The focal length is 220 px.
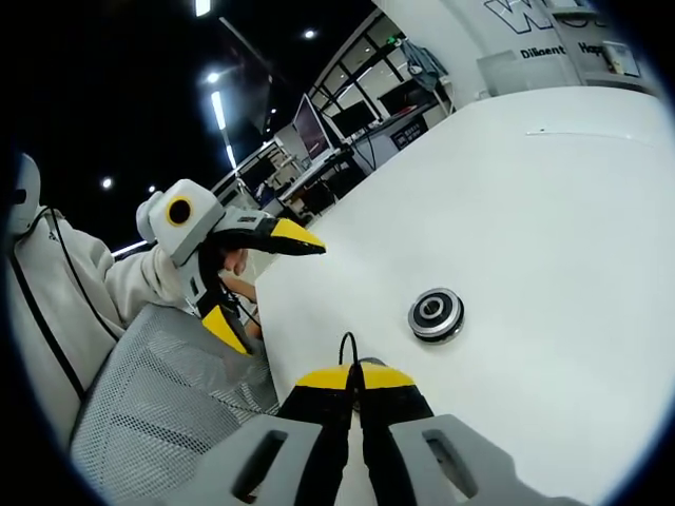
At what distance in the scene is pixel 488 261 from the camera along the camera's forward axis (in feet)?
0.554

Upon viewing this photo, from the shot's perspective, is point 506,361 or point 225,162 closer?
point 506,361

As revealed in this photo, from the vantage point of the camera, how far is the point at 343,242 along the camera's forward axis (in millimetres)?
388

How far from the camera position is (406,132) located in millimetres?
1951

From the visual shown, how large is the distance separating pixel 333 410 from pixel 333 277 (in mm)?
258

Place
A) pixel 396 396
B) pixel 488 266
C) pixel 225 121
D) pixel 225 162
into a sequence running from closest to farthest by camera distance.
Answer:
pixel 396 396 → pixel 488 266 → pixel 225 121 → pixel 225 162

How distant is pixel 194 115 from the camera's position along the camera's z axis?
2365 millimetres

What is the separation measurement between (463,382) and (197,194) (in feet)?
0.867

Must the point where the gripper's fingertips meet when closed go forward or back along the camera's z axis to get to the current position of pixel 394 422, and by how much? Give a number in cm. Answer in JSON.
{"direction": "back", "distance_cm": 6.9}

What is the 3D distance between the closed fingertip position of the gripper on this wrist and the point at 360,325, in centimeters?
9.0

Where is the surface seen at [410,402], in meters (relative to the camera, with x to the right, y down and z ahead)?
(0.023, 0.052, 0.067)

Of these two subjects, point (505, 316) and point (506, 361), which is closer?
point (506, 361)

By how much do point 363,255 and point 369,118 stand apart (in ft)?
9.518

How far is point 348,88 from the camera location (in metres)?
3.662

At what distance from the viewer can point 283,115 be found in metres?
4.466

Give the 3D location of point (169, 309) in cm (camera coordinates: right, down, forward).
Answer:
(-26.7, 7.6, 25.1)

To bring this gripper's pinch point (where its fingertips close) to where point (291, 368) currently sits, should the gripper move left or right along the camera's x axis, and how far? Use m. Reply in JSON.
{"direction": "left", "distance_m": 0.066}

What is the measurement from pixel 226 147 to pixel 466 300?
18.096 feet

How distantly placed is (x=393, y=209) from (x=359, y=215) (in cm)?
9.4

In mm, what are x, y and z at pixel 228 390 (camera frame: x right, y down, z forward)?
(-139, 154, 202)

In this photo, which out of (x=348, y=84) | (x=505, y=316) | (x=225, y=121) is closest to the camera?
(x=505, y=316)

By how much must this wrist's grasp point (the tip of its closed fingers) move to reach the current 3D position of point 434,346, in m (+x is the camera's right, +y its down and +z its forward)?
(0.060, 0.003, 0.023)

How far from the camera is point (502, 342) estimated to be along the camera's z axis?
115 millimetres

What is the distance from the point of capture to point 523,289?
12.8 centimetres

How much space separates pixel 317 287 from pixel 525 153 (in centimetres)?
39.2

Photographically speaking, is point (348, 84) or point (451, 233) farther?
point (348, 84)

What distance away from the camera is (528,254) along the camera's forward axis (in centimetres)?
14.3
